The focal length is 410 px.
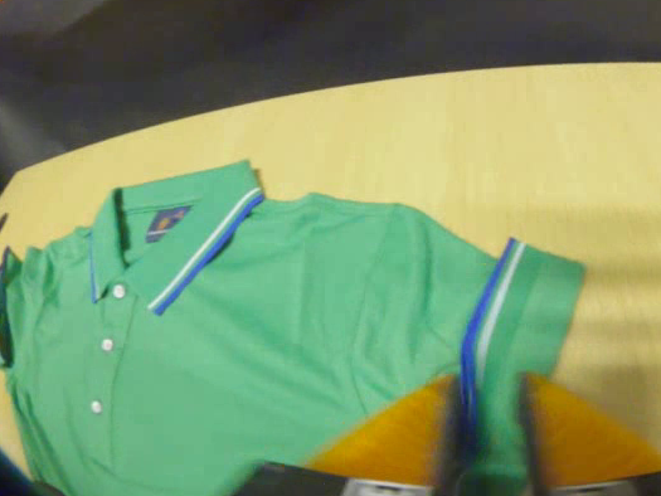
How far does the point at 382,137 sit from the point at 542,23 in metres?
0.19

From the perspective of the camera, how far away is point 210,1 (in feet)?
1.11

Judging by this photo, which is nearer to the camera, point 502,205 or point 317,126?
point 502,205

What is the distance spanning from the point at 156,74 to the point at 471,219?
1.398 feet

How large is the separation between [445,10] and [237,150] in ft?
0.75

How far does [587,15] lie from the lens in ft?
0.85

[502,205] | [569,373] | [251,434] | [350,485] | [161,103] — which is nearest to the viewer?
[350,485]

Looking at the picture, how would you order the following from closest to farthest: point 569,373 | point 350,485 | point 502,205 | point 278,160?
1. point 350,485
2. point 569,373
3. point 502,205
4. point 278,160

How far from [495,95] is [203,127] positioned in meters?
0.30

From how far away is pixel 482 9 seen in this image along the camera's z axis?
11.40 inches

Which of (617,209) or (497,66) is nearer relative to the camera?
(617,209)

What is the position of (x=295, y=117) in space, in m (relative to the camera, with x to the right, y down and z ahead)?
(-0.038, -0.131, 0.362)

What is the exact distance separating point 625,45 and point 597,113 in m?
0.13

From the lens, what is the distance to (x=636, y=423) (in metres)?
0.12

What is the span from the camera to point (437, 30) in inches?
12.65

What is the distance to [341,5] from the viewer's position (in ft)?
1.05

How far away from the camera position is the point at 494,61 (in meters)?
0.33

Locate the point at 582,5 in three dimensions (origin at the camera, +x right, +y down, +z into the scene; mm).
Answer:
(196, -245, 253)

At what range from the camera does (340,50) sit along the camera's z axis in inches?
14.38

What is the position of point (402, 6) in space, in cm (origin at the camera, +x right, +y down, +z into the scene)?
(4.5, -24.1, 30.9)

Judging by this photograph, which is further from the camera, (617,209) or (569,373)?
(617,209)

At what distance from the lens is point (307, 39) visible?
0.36m

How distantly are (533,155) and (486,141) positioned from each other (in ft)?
0.12
